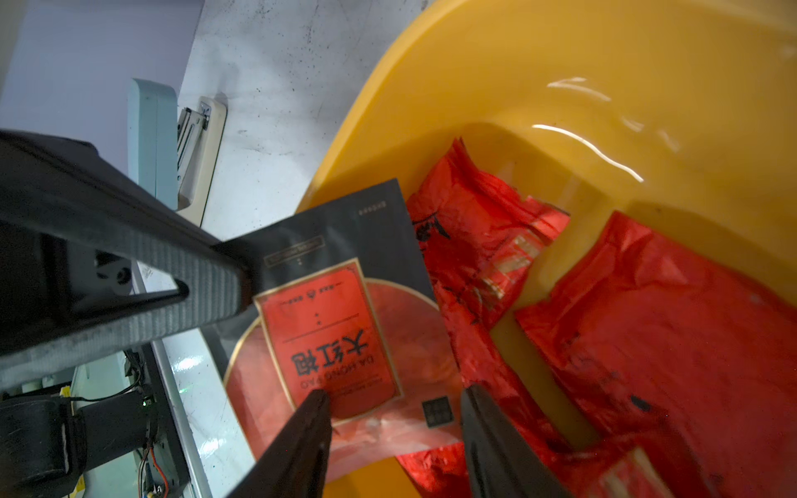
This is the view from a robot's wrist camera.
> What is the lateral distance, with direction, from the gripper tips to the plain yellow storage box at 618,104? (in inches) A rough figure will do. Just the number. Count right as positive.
+3
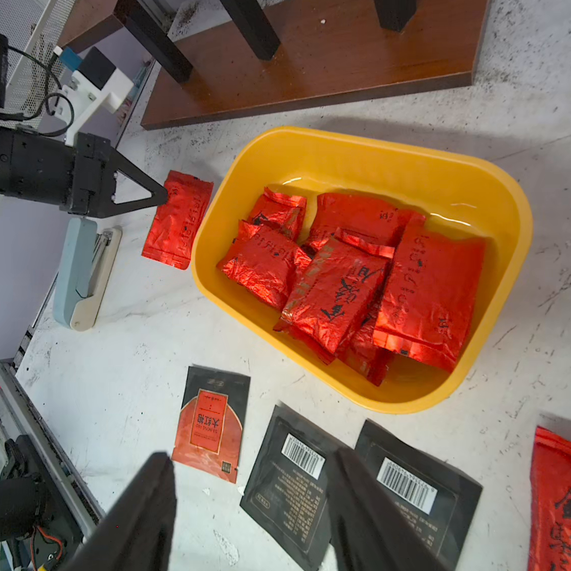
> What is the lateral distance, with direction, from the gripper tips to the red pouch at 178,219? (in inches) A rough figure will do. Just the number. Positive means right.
-3
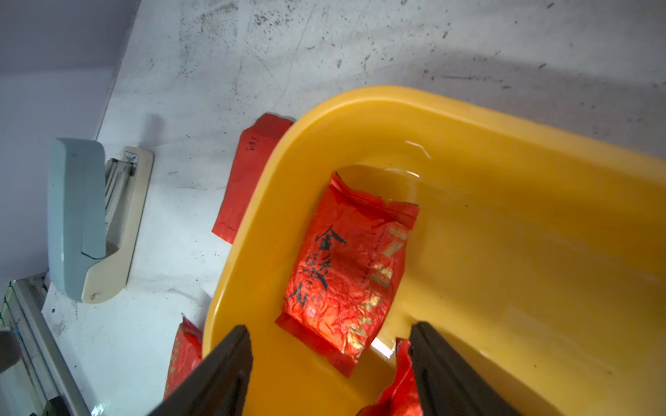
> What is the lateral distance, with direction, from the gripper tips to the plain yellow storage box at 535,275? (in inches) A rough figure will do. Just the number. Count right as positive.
+4
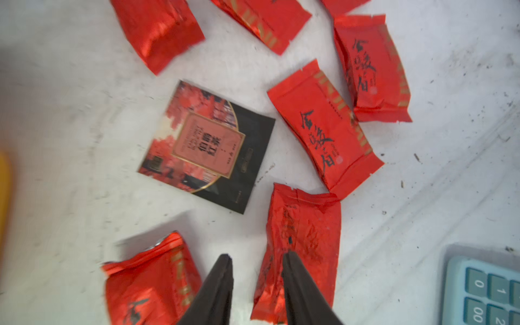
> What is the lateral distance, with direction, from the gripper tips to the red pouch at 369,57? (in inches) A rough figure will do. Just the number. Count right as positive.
+4
